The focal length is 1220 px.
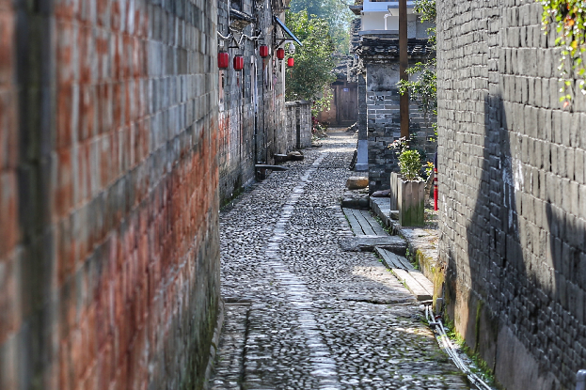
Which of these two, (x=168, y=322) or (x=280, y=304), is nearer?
(x=168, y=322)

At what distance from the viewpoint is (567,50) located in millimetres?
7608

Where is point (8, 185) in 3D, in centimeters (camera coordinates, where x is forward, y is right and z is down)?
(282, -65, -2)

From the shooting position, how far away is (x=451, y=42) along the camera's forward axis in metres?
13.0

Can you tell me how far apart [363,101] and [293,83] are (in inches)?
445

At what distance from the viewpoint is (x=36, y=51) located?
124 inches

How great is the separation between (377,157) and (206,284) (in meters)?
16.3

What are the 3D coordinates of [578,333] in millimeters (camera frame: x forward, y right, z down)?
(7809, 1845, 894)

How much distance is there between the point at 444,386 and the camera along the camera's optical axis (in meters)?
10.1

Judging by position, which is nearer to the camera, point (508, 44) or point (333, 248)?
point (508, 44)

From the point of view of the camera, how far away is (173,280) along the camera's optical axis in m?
7.44

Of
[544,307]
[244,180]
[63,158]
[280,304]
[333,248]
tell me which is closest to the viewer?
[63,158]

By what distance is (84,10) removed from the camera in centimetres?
398

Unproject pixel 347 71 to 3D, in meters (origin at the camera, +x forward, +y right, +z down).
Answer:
(62.93, 2.81, -6.30)

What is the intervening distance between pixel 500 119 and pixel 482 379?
2.22 meters

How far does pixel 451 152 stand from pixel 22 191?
10.3 metres

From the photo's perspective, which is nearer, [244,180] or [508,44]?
[508,44]

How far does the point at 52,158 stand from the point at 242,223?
1949 cm

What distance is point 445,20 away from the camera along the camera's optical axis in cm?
1328

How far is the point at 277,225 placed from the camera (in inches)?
887

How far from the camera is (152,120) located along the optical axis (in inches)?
248

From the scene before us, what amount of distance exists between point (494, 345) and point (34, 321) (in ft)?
25.3

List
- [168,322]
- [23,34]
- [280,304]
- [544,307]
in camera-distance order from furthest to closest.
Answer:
1. [280,304]
2. [544,307]
3. [168,322]
4. [23,34]
